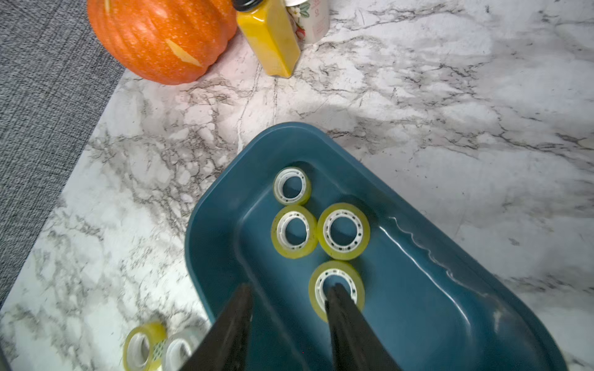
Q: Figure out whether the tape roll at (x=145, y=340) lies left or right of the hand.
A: left
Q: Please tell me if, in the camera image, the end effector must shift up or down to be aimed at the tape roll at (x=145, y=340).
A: down
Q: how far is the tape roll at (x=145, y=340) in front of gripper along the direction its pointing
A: 8.5 centimeters
